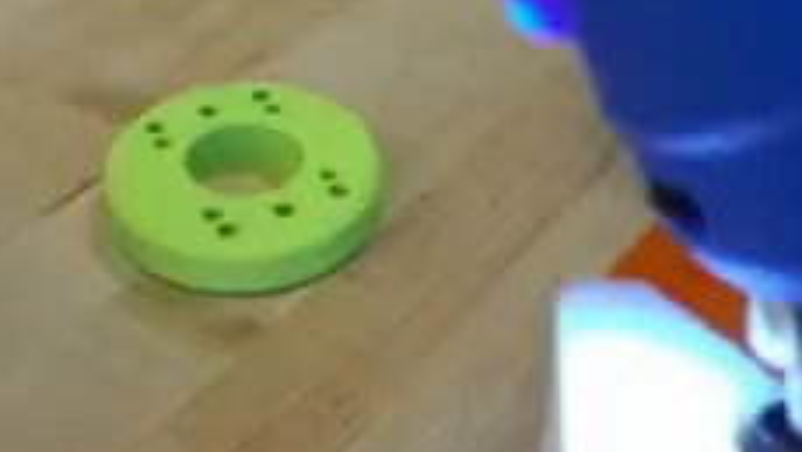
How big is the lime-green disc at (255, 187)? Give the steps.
Real span ≈ 8.6 cm
Opposite edges: (103, 187), (379, 187)
Span in pixels = 379 - 103 = 276 px
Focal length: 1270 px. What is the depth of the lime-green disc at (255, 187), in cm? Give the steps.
Depth = focal length × real span / span in pixels = 1270 × 8.6 / 276 = 39.6 cm
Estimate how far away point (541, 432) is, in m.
0.359
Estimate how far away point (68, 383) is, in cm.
36.0
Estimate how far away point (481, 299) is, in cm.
39.8
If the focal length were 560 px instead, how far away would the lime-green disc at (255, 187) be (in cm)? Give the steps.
Depth = focal length × real span / span in pixels = 560 × 8.6 / 276 = 17.4 cm
